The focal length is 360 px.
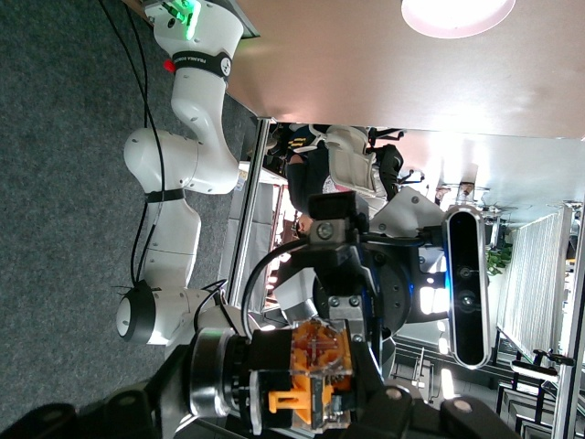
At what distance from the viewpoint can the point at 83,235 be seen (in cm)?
86.1

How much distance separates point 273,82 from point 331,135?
119.4 centimetres

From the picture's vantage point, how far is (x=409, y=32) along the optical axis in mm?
751

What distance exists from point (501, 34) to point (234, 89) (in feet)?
2.696

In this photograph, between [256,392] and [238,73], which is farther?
[238,73]

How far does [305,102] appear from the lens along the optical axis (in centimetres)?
125.0

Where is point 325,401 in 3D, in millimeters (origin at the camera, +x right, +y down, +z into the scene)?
(11, 64, 128)

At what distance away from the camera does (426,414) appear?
107 millimetres

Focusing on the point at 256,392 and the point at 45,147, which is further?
the point at 45,147

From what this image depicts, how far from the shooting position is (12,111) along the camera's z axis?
2.208ft

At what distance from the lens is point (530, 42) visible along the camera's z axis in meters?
0.720

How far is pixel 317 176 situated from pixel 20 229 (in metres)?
1.707

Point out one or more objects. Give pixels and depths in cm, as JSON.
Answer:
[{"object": "switch", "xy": [315, 373], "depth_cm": 12.6}]

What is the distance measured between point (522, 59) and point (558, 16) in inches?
5.72

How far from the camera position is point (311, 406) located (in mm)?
126

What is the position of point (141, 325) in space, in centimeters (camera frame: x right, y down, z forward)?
(-24.5, 16.1, 55.8)

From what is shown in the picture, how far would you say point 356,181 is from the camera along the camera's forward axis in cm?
226.1
